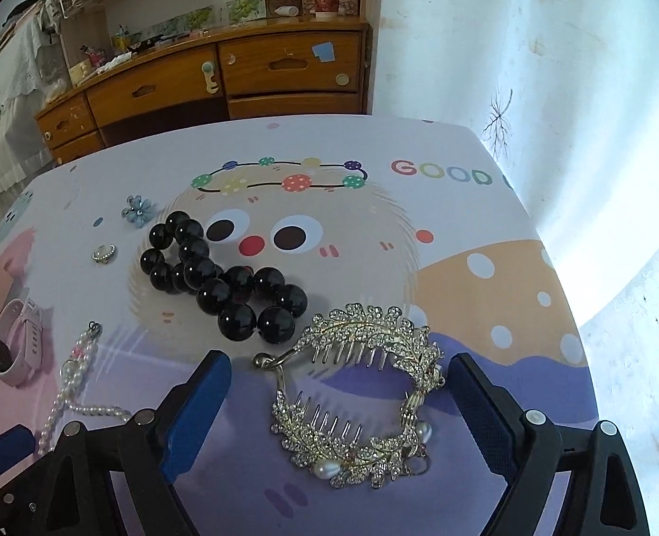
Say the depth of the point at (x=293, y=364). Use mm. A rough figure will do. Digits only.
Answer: 121
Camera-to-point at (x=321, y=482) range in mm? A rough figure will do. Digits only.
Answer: 91
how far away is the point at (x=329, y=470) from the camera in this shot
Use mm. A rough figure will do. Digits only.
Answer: 91
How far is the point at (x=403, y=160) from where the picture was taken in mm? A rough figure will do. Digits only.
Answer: 216
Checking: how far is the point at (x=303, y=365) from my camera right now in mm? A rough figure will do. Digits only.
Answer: 121
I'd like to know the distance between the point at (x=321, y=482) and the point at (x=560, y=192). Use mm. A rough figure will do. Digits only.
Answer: 215
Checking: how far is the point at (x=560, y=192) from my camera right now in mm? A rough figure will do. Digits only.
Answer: 144
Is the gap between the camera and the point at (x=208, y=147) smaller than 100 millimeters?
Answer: No
